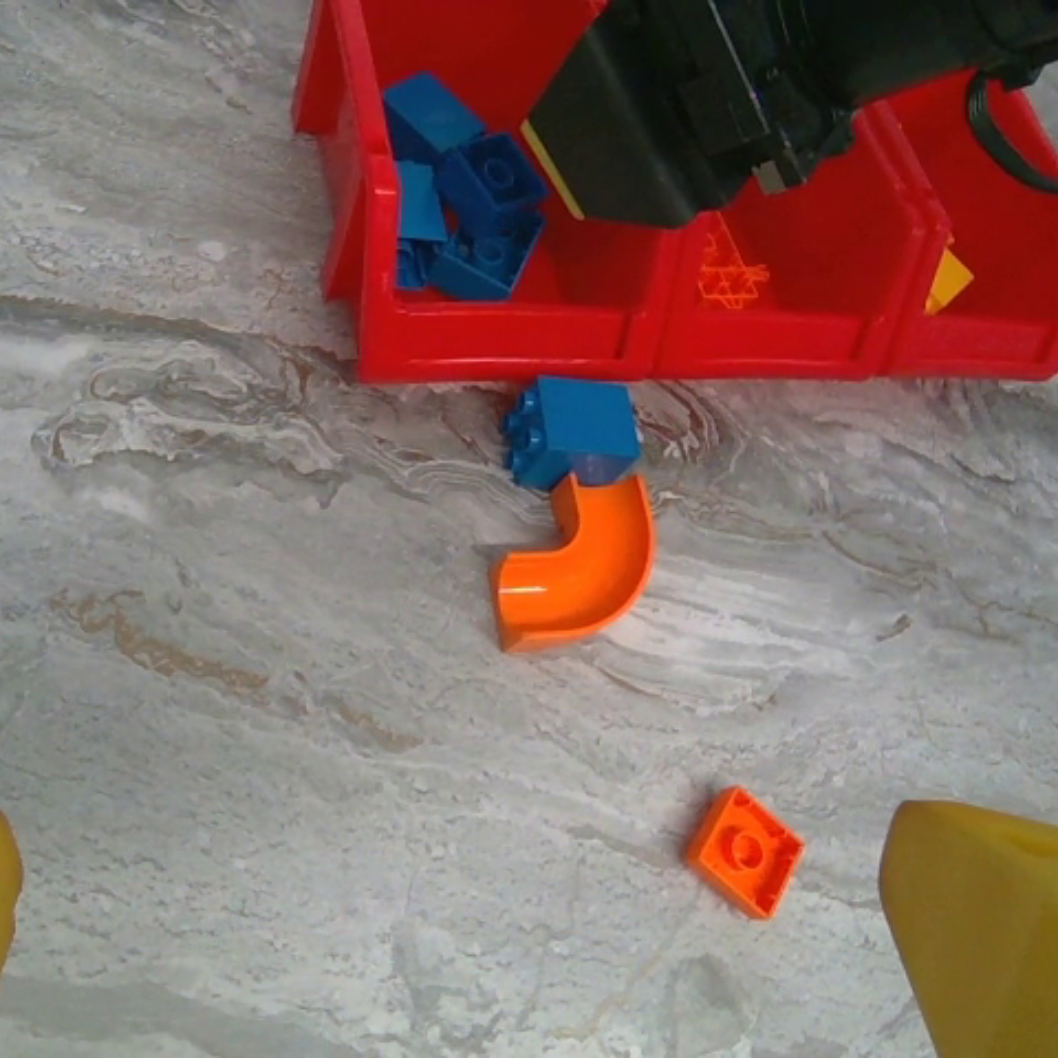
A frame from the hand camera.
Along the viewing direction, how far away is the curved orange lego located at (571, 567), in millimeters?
315

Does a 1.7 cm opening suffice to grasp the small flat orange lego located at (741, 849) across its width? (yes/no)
No

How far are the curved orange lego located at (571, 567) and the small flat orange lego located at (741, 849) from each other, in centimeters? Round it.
11

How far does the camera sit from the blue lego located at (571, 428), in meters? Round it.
0.32

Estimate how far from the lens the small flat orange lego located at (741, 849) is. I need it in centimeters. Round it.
30

